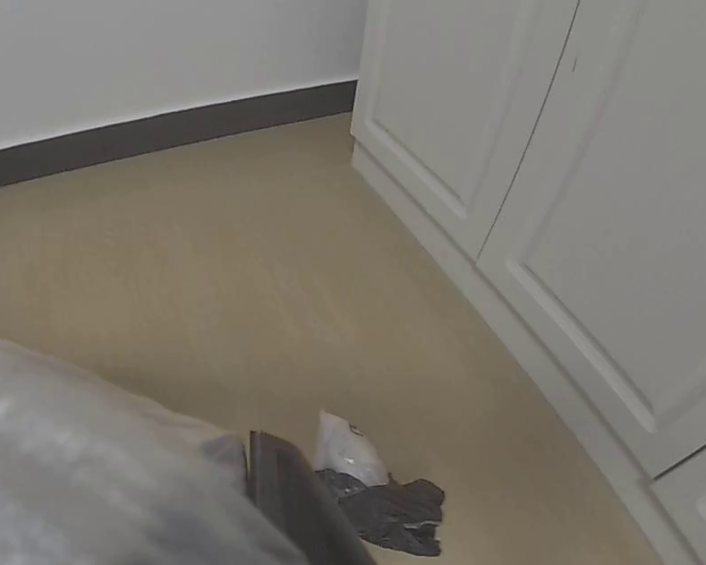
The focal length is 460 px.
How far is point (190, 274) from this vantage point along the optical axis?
2.465 ft

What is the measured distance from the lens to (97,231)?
30.38 inches

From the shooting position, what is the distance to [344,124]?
3.701 feet

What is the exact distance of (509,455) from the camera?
65.2cm

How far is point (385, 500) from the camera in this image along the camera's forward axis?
48.4 centimetres

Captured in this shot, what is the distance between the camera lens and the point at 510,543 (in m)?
0.571

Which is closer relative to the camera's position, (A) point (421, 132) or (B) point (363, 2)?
(A) point (421, 132)

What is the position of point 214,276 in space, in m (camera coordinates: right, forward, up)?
(-0.230, 0.758, 0.007)

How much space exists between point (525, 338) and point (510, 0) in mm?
473

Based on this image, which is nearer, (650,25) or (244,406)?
(650,25)

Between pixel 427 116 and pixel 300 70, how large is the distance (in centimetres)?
42.2

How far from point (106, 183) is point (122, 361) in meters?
0.437

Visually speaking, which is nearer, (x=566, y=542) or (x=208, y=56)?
(x=566, y=542)

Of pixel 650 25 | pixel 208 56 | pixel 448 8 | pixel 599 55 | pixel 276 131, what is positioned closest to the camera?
pixel 650 25

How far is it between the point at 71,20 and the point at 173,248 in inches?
18.54

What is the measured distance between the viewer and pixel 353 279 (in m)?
0.809

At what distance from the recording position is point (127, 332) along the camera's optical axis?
65.7 centimetres

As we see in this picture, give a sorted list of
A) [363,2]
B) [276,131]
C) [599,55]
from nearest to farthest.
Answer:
[599,55], [363,2], [276,131]

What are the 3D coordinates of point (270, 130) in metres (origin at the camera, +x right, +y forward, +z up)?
(-0.192, 1.072, 0.367)

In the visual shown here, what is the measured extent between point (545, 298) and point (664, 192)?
0.233 m

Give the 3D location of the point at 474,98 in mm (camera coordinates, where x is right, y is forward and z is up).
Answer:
(181, 632, 253)

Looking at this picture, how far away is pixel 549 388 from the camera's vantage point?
0.699 metres

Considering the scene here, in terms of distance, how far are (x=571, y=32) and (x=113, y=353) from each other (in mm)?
734
